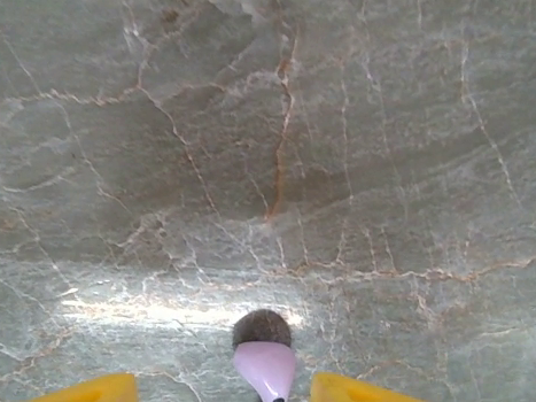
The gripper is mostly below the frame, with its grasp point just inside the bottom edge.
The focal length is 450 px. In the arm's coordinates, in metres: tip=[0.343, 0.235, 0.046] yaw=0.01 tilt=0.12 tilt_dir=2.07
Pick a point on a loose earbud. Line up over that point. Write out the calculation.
Loose earbud: pixel (266, 376)
Going straight down, the gripper lands at: (229, 318)
Error right in the image ~ 0.010 m
Error up in the image ~ -0.011 m
Image right, in the arm's axes = (cos(yaw), sin(yaw)) = (cos(0.01), sin(0.01)) = (1.000, 0.010)
Image up, in the arm's axes = (-sin(yaw), cos(yaw)) = (-0.010, 1.000)
Move = error right * image right + error up * image up = 0.010 * (1.000, 0.010) + (-0.011) * (-0.010, 1.000) = (0.010, -0.011) m
New position = tip + move = (0.343, 0.235) + (0.010, -0.011) = (0.353, 0.224) m
Distance to move = sqrt(0.010**2 + (-0.011)**2) = 0.015 m
Already lined up (within 0.02 m)? 0.015 < 0.02, so yes
